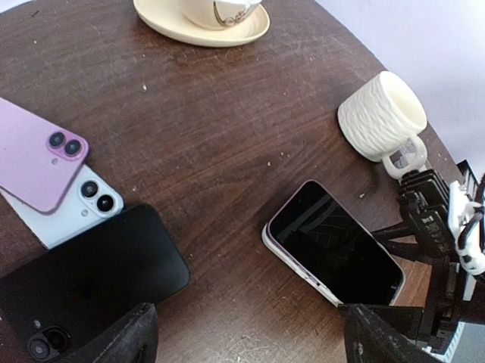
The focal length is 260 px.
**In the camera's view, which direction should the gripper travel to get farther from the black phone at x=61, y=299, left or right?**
Right

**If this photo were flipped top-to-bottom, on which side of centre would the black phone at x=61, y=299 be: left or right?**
Left

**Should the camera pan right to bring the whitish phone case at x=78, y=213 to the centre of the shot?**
No

